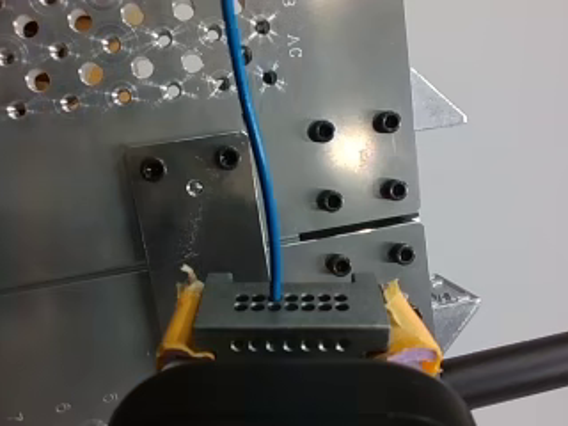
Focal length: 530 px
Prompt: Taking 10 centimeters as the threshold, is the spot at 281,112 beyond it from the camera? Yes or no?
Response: Yes

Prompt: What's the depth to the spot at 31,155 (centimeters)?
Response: Around 21.3 centimeters

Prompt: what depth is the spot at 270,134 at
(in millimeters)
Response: Around 229 millimeters

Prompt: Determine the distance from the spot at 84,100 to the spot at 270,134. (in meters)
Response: Around 0.076 meters

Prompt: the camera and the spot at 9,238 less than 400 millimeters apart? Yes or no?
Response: Yes

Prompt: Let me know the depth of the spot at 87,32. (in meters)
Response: Around 0.211 meters

